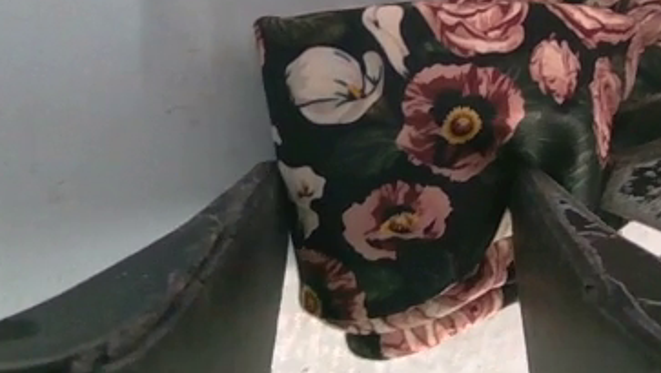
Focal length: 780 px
[INFO] which nearer the point at 443,308 or the point at 618,332: the point at 618,332
[INFO] spatial distance the point at 70,246 to the point at 263,239: 1.4 inches
[INFO] camera range to the point at 20,272: 5.5 inches
[INFO] estimated depth of the point at 284,250: 5.8 inches
[INFO] estimated depth of the point at 70,246: 5.6 inches
[INFO] the point at 2,161 depth (from camera): 5.2 inches
[INFO] estimated depth of the point at 263,239: 5.1 inches
